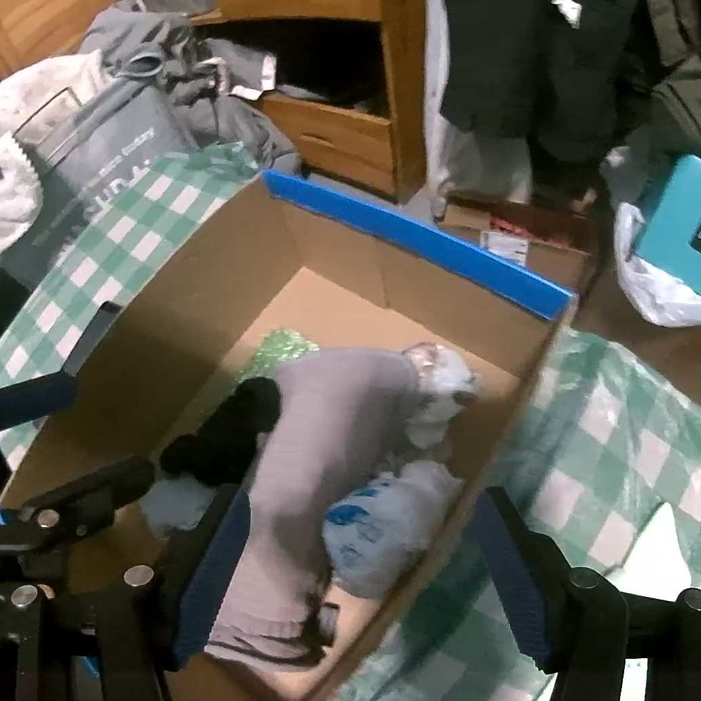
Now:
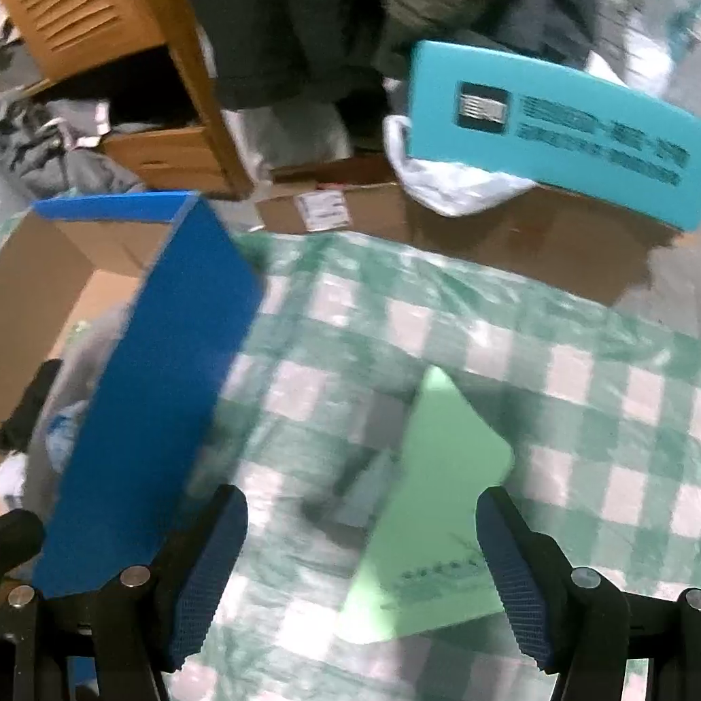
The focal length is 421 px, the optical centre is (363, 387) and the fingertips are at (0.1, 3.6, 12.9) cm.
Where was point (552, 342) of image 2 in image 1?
out of view
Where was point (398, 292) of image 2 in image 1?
[651, 423]
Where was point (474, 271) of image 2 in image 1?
out of view
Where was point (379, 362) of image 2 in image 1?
[627, 487]
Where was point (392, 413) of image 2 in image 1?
[623, 535]
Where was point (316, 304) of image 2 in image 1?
[588, 416]
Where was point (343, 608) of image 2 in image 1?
[538, 696]
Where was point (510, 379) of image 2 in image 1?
out of view
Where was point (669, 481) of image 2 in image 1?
out of view
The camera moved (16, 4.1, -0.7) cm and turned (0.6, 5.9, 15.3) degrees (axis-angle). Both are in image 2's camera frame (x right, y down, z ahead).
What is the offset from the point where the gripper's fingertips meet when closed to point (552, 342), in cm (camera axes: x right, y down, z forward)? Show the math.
Same point in image 1: out of view, so can't triangulate
Depth ≈ 26.2 cm
Right of the camera ≈ 12.8 cm
Down from the camera ≈ -3.1 cm
From the fingertips = (right, down, depth) − fingertips = (12.8, -3.1, 26.2) − (0.1, 3.6, 12.9) = (12.7, -6.7, 13.3) cm
Between the fingers? no
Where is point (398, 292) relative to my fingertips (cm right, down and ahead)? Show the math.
Same point in image 1: (651, 423)
Lens distortion: too large to triangulate
Depth ≈ 28.4 cm
Right of the camera ≈ 2.5 cm
Down from the camera ≈ -6.6 cm
From the fingertips = (right, down, depth) − fingertips = (2.5, -6.6, 28.4) − (0.1, 3.6, 12.9) = (2.4, -10.2, 15.5) cm
Between the fingers? no
